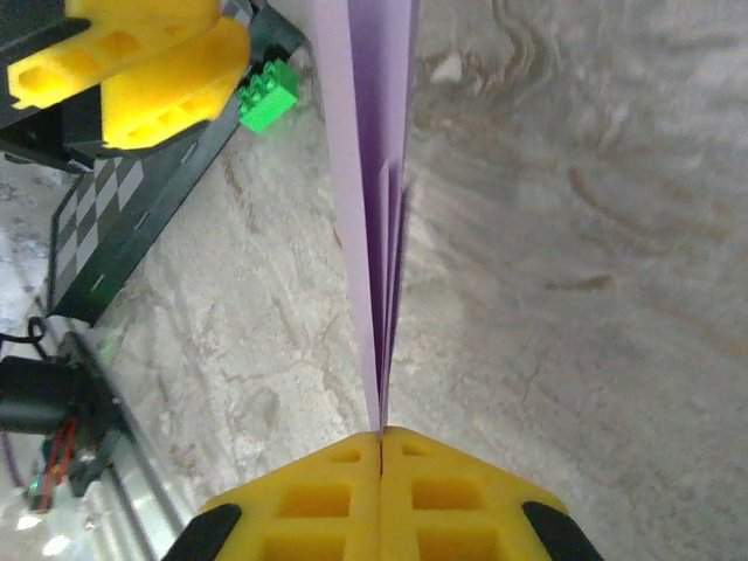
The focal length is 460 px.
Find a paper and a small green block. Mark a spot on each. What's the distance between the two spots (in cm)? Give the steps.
Paper: pixel (365, 37), depth ≈ 9.1 cm
Small green block: pixel (271, 94), depth ≈ 34.0 cm
Offset across the image ≈ 11.9 cm
Depth offset = 34.0 - 9.1 = 24.9 cm
Distance = sqrt(offset across the image^2 + depth offset^2) = sqrt(11.9^2 + 24.9^2) = 27.6 cm
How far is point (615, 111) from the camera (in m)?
0.182
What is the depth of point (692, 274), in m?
0.146
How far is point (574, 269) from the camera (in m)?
0.171
